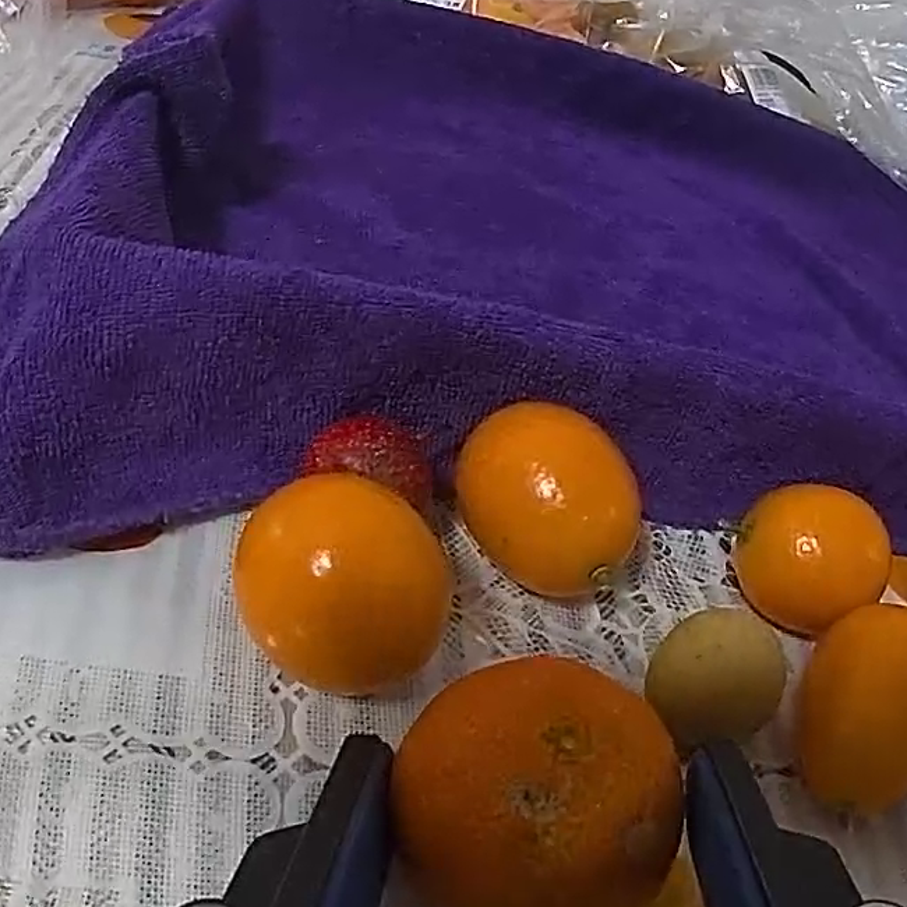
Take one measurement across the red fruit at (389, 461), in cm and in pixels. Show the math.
Physical size ≈ 2.1 cm
Endpoints: (315, 438), (431, 474)
Size in pixels = √((431 − 315)² + (474 − 438)²) = 121 px
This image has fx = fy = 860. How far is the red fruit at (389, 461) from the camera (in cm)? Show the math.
Depth = focal length × physical size / size in pixels = 860 × 2.1 / 121 = 14.9 cm
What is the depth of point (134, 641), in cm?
12.6
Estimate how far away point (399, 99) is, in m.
0.28
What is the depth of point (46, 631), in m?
0.12
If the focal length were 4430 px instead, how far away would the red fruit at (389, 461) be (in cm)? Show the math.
Depth = focal length × physical size / size in pixels = 4430 × 2.1 / 121 = 76.9 cm
